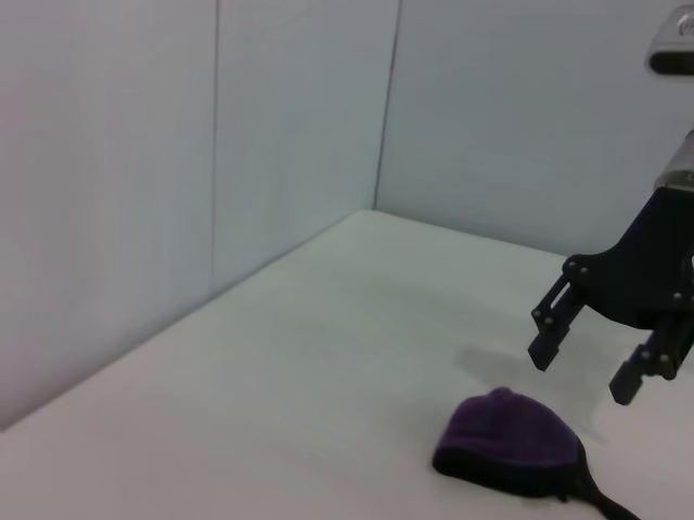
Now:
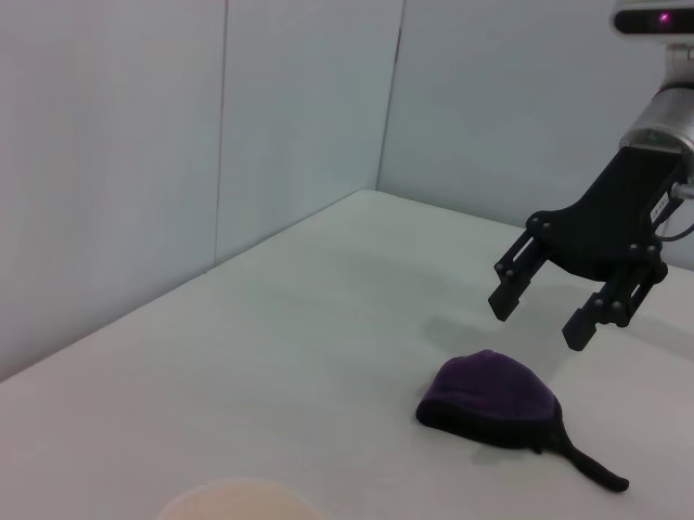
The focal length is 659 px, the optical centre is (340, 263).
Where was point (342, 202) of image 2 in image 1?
[343, 222]
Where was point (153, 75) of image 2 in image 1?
[147, 102]
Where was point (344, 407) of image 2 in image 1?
[354, 454]
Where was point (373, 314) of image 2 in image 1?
[380, 346]
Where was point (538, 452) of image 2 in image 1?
[564, 500]
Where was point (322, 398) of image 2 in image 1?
[330, 443]
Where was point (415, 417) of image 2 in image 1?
[431, 465]
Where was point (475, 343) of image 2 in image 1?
[488, 377]
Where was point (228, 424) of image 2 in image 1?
[231, 477]
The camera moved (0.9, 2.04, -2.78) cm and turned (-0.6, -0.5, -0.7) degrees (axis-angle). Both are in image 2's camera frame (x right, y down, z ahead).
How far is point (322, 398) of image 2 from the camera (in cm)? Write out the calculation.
Same point in image 1: (330, 443)
Lens distortion: small
Without the rotation = (330, 443) rotated by (0.6, 0.5, 0.7) degrees = (334, 435)
Parallax in y = 435 - 398 = 37 px
Pixels from centre = 435 - 263 = 172 px
Depth = (focal length * move down - pixels from centre * move ahead) / parallax = (659 * 2.04 - 172 * (-2.78)) / 37 = (1344.36 - (-478.16)) / 37 = 1822.52 / 37 = 49.3 cm
